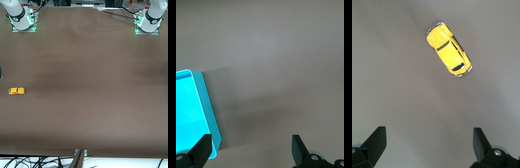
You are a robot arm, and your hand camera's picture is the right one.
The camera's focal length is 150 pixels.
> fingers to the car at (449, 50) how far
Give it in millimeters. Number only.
157
